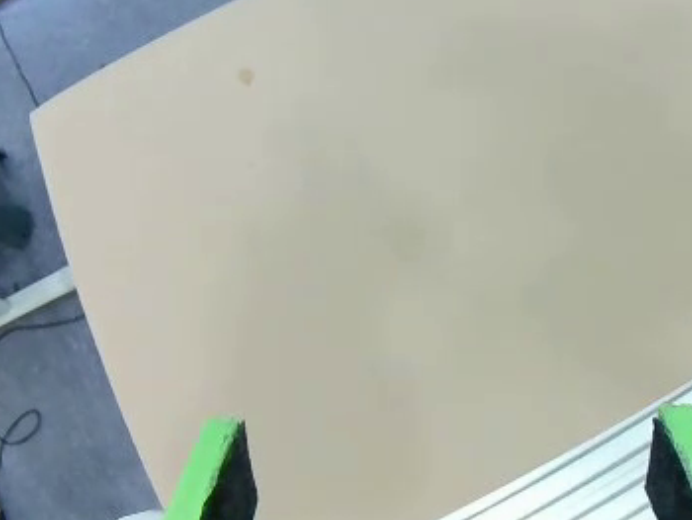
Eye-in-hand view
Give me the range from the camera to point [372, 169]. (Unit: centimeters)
72.1 centimeters
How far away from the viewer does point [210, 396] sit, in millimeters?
689 millimeters
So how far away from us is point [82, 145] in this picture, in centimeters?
77.9 centimeters
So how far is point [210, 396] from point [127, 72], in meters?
0.383 meters
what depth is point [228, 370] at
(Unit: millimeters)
693 millimeters
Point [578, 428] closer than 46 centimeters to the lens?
No
